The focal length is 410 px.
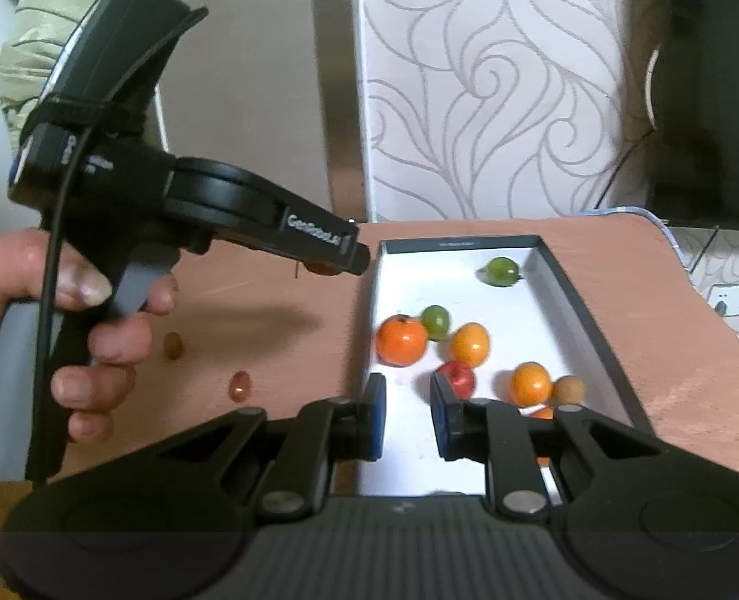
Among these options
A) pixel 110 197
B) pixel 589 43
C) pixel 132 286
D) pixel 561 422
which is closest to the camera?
pixel 561 422

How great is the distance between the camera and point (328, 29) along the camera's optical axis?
47.3cm

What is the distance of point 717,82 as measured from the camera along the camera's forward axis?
0.393m

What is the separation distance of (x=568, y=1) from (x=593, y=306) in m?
0.474

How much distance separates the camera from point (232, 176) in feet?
0.390

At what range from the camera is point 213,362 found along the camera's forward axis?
347 mm

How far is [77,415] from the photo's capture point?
0.127m

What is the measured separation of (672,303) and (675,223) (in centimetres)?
28.6

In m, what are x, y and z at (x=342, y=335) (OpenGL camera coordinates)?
(-0.024, -0.031, -0.366)

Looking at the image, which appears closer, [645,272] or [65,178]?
[65,178]

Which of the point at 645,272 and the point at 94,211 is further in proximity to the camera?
the point at 645,272

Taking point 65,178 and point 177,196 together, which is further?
point 177,196

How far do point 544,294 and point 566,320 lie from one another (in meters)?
0.056

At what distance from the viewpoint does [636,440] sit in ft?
0.218

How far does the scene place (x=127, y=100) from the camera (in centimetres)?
9.7

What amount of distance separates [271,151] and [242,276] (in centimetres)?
22.8

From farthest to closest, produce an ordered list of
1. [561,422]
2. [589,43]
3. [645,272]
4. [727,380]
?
1. [589,43]
2. [645,272]
3. [727,380]
4. [561,422]

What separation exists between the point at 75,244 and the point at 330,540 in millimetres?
125

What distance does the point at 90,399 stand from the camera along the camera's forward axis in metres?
0.122

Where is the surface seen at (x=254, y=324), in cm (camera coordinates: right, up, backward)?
(-11.2, -2.4, -39.2)

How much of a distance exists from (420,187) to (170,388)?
49.1 centimetres

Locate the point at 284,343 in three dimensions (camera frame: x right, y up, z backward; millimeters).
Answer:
(-76, -39, -363)

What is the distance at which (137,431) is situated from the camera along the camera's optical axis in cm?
27.7
